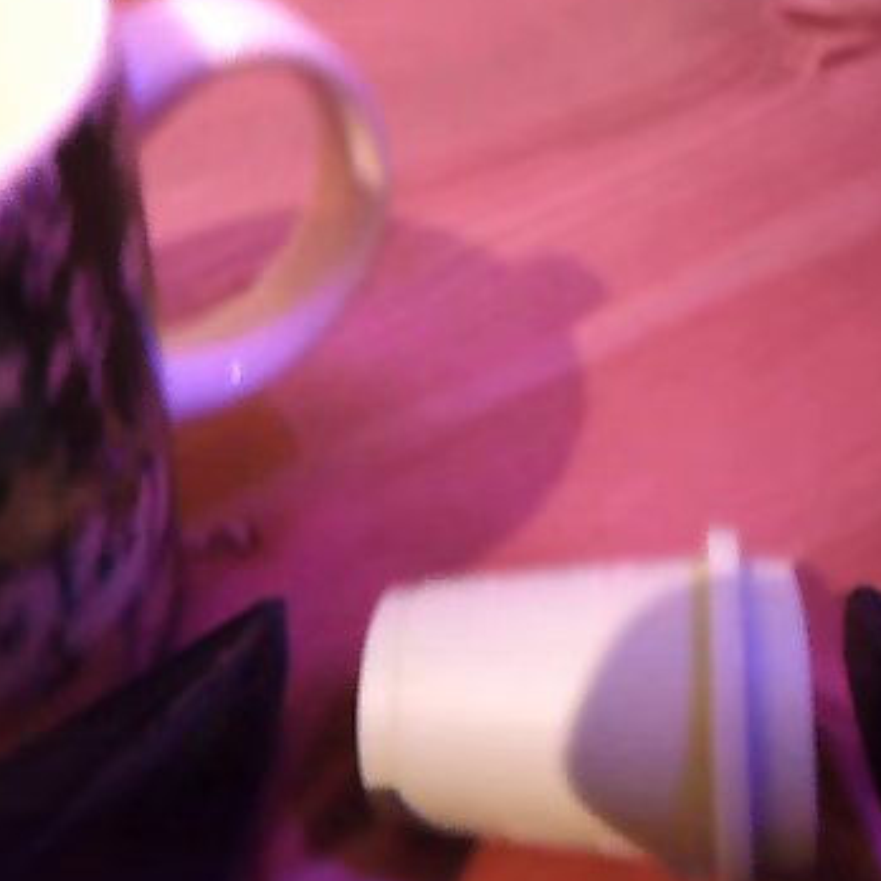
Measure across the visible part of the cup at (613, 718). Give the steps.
Physical size ≈ 4.4 cm
Edge pixels: (357, 730), (812, 710)
Size in pixels = √((812 - 357)² + (730 - 710)²) = 455 px
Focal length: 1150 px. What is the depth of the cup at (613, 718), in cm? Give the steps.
Depth = focal length × physical size / size in pixels = 1150 × 4.4 / 455 = 11.1 cm
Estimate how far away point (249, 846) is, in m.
0.125
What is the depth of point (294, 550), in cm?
15.3
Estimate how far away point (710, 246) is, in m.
0.206
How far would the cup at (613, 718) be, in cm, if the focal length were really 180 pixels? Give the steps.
Depth = focal length × physical size / size in pixels = 180 × 4.4 / 455 = 1.7 cm
